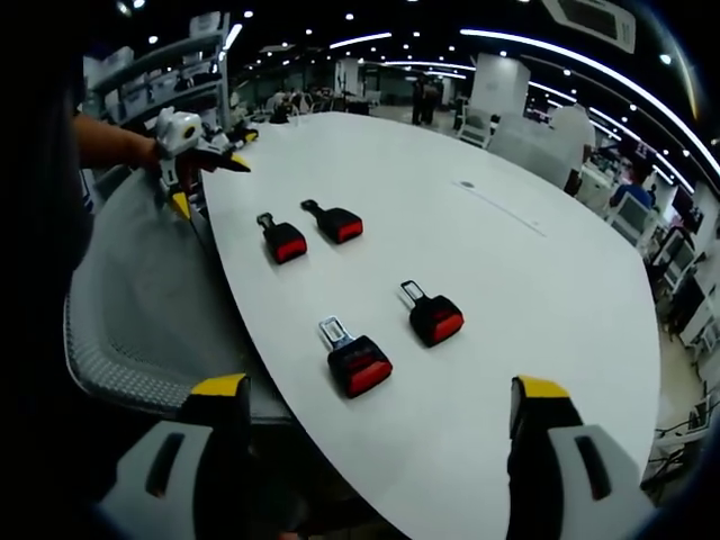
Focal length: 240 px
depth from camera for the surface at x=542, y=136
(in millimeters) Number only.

783

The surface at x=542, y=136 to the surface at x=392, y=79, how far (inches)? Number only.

214.2

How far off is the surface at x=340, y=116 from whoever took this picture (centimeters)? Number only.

137.6

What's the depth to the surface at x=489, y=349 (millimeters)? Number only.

247

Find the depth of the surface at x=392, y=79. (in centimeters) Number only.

434.0

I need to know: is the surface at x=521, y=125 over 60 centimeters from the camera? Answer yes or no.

Yes.

